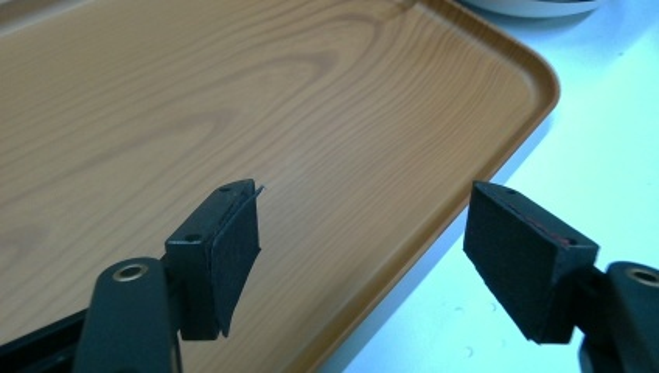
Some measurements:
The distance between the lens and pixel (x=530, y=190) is 17.8 cm.
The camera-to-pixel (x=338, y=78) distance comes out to 20.1 cm.
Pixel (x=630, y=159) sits 19.3 cm from the camera.
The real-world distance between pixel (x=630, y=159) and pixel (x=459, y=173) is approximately 10.7 cm.
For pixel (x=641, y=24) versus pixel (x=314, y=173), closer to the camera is pixel (x=314, y=173).
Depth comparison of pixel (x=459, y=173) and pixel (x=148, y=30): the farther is pixel (x=148, y=30).
